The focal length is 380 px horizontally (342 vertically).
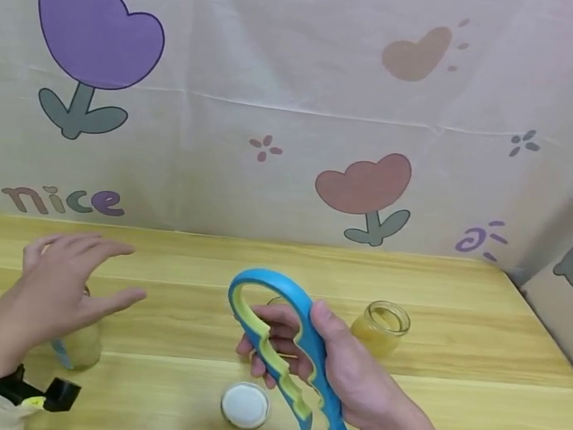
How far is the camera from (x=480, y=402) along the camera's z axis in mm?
532

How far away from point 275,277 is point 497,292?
0.602 meters

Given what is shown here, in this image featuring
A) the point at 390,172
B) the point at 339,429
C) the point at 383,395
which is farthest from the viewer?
the point at 390,172

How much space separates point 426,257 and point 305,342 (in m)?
0.557

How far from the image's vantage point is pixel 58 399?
0.301m

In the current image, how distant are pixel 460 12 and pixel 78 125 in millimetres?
491

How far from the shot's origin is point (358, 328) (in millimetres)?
471

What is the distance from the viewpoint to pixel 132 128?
519mm

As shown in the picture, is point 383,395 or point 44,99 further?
point 44,99

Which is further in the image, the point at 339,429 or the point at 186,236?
the point at 186,236

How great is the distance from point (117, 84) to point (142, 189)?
20.1 cm

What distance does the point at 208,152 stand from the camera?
1.852ft

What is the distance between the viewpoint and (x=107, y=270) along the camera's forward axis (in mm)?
558

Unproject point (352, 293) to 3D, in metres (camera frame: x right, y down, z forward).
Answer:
(0.108, 0.146, 0.662)

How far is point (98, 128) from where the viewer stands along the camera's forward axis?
51.0 cm

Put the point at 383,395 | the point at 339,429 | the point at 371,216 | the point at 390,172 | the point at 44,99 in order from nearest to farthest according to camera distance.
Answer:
the point at 383,395
the point at 339,429
the point at 44,99
the point at 390,172
the point at 371,216

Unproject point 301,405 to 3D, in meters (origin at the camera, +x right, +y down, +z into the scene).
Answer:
(0.013, 0.195, 0.352)

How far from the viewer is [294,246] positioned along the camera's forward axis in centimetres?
72.9

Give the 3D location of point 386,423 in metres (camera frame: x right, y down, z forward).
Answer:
(0.074, 0.174, 0.297)

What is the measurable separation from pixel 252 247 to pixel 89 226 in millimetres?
302

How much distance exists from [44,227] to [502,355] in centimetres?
78.6

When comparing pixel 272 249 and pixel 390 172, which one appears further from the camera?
pixel 272 249

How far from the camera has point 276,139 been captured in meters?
0.553
